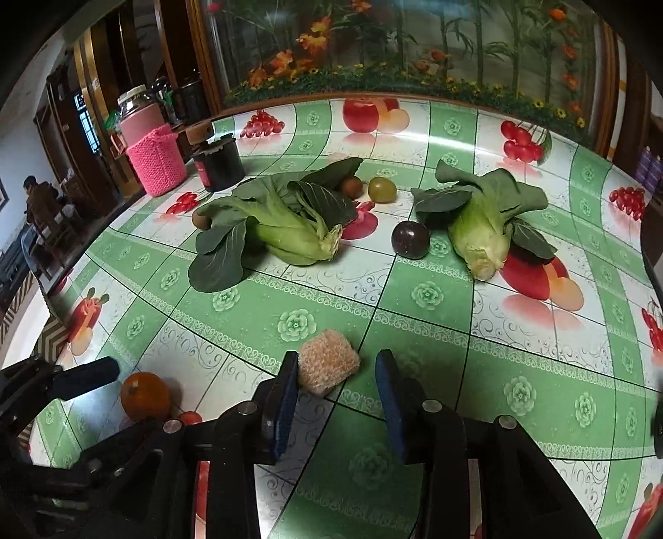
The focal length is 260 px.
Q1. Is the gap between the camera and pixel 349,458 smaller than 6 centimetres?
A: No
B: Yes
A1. A

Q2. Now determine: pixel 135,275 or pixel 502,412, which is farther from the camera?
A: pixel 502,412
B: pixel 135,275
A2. B

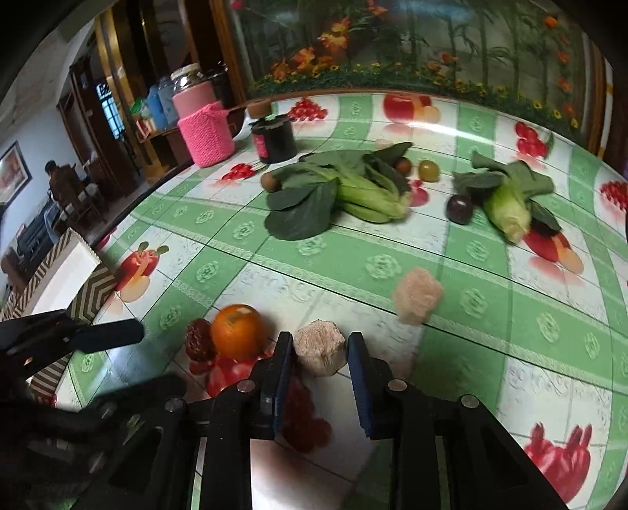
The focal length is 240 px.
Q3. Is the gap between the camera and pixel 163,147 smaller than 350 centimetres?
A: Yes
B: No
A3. A

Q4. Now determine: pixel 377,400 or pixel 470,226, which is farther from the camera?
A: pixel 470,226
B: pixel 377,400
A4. A

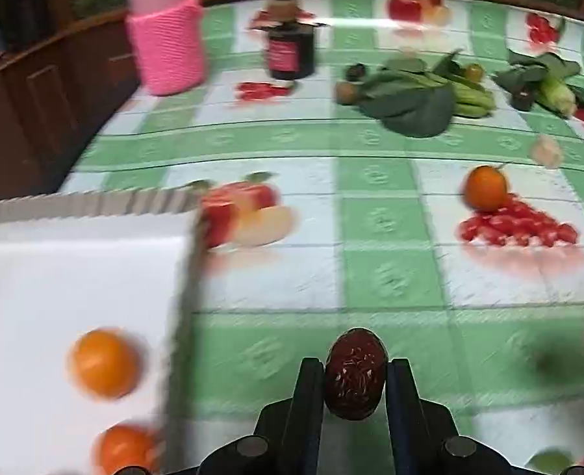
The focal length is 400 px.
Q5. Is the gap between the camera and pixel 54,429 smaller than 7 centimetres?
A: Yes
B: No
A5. B

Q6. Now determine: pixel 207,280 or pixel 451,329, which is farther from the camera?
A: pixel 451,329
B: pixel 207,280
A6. B

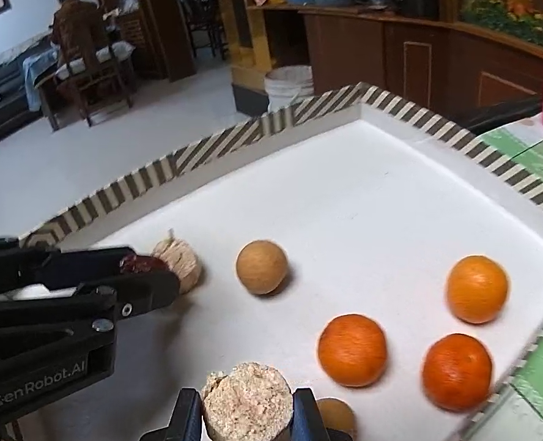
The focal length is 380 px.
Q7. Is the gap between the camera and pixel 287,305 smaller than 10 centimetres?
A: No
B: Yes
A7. A

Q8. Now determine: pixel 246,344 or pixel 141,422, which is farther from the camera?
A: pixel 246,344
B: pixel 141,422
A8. A

